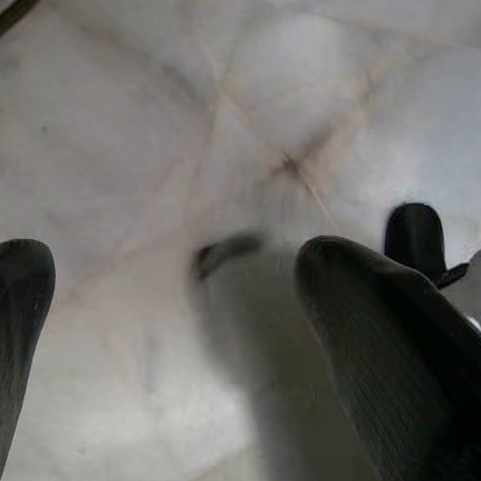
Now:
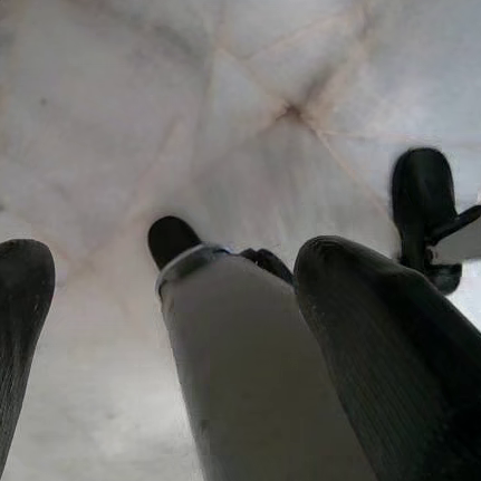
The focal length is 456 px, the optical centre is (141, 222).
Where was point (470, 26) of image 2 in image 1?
[464, 103]
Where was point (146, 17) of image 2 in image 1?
[156, 57]
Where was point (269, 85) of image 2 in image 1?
[270, 138]
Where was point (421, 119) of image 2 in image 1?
[411, 187]
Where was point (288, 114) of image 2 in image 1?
[285, 168]
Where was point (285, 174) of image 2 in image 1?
[277, 227]
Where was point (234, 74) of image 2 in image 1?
[237, 123]
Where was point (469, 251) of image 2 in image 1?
hidden
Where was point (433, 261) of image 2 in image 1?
hidden
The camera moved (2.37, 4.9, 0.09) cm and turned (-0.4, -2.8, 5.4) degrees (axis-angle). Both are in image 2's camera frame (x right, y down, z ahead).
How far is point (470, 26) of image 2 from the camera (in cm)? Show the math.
Match in image 1: (464, 103)
Lens distortion: small
Corrected for the turn = (464, 103) rotated by (0.4, 2.8, -5.4) degrees = (486, 63)
Shift in y = 63 - 26 = 37 px
Pixels from centre = 63 - 222 = -159 px
Depth = (focal length × move down - pixels from centre × move ahead) / shift = (456 × 4.9 - (-159) × 0.09) / 37 = (2234.4 - (-14.31)) / 37 = 2248.71 / 37 = 60.8 cm
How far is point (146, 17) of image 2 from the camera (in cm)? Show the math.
Match in image 1: (156, 57)
Lens distortion: small
Corrected for the turn = (156, 57) rotated by (0.4, 2.8, -5.4) degrees = (163, 51)
Shift in y = 51 - 17 = 34 px
Pixels from centre = 51 - 222 = -171 px
Depth = (focal length × move down - pixels from centre × move ahead) / shift = (456 × 4.9 - (-171) × 0.09) / 34 = (2234.4 - (-15.39)) / 34 = 2249.79 / 34 = 66.2 cm
